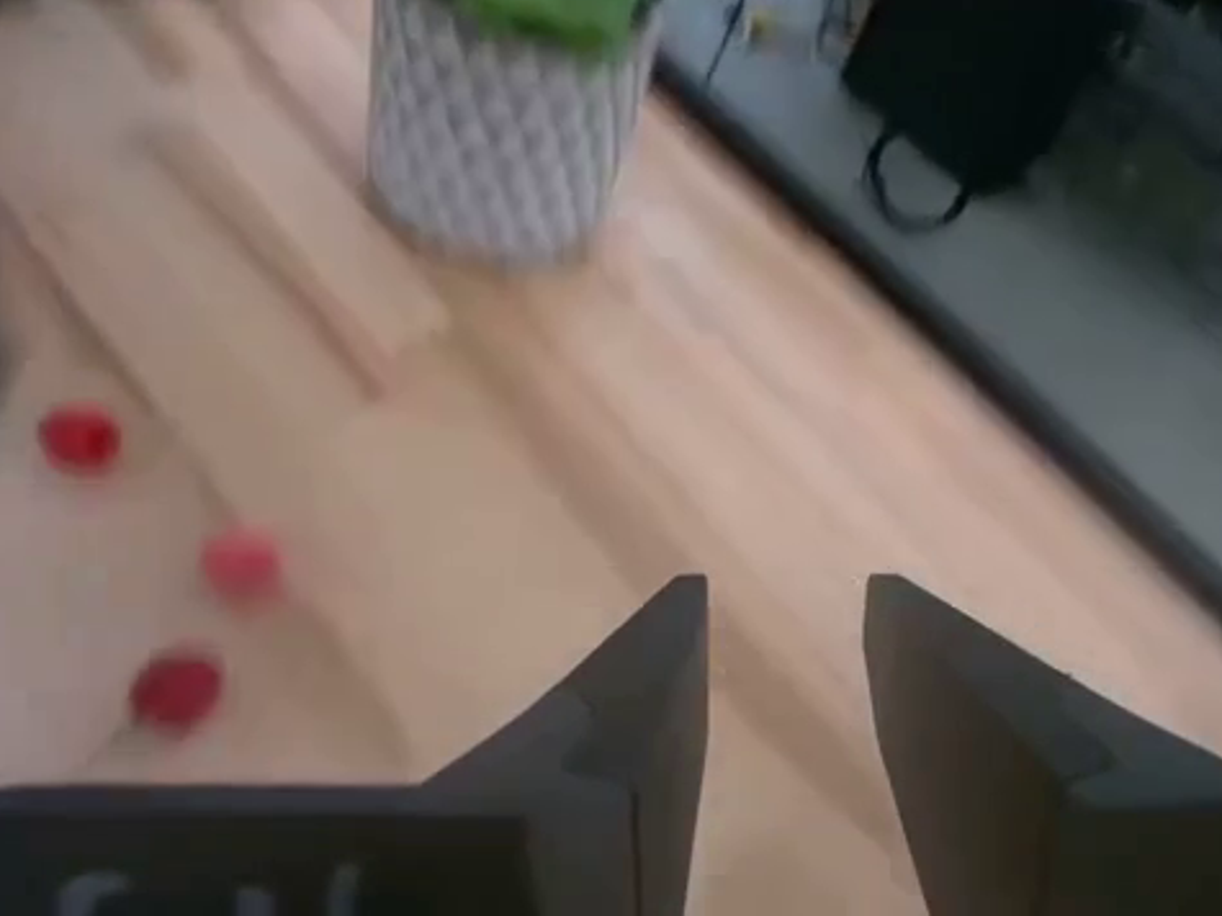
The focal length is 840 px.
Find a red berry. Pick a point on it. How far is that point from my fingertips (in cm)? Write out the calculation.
Where the fingertips would meet: pixel (799, 599), depth: about 10.9 cm
Red berry: pixel (178, 680), depth: about 26.7 cm
Ahead = object depth - fingertip depth = 26.7 - 10.9 = 15.8 cm
Right of the fingertips: about -18.5 cm
Down from the fingertips: about 5.3 cm
Total distance = sqrt(ahead^2 + right^2 + down^2) = sqrt(15.8^2 + (-18.5)^2 + 5.3^2) = 24.9 cm
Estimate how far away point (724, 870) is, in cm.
31.2
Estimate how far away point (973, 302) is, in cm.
222.8
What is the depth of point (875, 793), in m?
0.352
